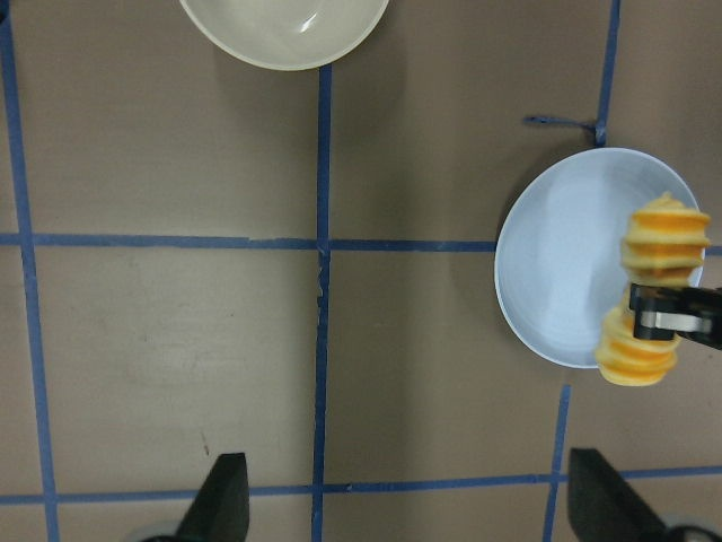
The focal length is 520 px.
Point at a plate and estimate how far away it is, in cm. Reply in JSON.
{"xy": [560, 277], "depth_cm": 48.4}
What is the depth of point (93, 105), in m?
0.404
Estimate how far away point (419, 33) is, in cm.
42.4
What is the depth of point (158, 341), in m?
0.449
